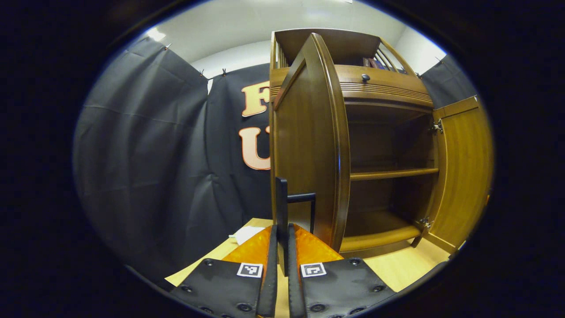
which is deeper point x=205, y=174 or point x=346, y=95
Reply in plain English.
The farther one is point x=205, y=174.
From the camera, how far is point x=264, y=236? Reply in plain English.
Point x=264, y=236 sits about 10.5 centimetres away.
Between point x=258, y=236 and point x=246, y=257, which is further from where the shot was taken? Reply in plain English.
Point x=258, y=236 is farther.
